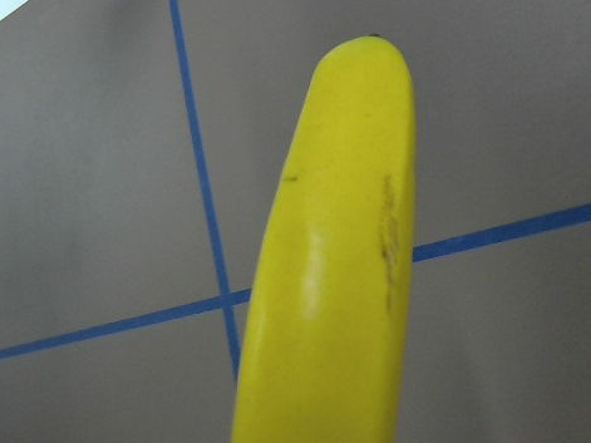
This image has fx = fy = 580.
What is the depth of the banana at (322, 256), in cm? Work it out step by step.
Actual size ≈ 3.8 cm
Edge pixels: (261, 249), (409, 267)
Size in pixels = √((409 - 261)² + (267 - 249)²) = 149 px
Distance from the camera = focal length × actual size / size in pixels = 580 × 3.8 / 149 = 14.8 cm
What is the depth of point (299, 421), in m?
0.124
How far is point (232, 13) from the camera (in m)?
0.513
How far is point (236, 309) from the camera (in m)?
0.463
